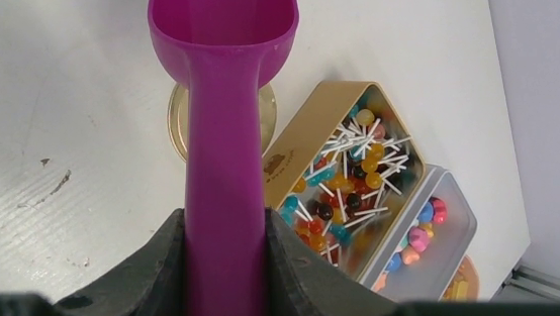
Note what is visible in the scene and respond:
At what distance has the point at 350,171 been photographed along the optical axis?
0.40 meters

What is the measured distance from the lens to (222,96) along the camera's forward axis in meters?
0.14

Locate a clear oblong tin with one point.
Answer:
[448,242]

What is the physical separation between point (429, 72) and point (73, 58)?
0.35m

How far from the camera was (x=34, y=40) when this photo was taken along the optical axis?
0.23 m

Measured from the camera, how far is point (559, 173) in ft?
1.91

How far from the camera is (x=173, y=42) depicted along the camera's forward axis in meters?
0.15

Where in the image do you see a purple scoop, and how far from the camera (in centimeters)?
(223,10), 18.6 centimeters

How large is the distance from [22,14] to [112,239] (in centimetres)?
14.6

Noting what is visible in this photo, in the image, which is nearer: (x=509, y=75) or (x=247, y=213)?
(x=247, y=213)

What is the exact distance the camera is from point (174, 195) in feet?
0.98

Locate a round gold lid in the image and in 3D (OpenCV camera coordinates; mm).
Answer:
[177, 121], at (-69, -24, 285)

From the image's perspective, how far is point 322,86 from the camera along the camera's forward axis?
1.193ft

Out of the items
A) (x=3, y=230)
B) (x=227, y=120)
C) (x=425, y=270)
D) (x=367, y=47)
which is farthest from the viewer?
(x=425, y=270)

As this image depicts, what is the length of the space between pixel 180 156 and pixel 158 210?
40 mm

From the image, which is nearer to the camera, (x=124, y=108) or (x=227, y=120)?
(x=227, y=120)

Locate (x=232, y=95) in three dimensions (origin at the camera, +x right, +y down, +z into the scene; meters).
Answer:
(-0.015, -0.019, 0.136)

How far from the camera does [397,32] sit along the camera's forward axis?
0.42 metres

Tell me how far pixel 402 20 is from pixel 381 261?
22.3cm

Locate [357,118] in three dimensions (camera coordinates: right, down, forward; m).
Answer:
(0.063, -0.033, 0.373)
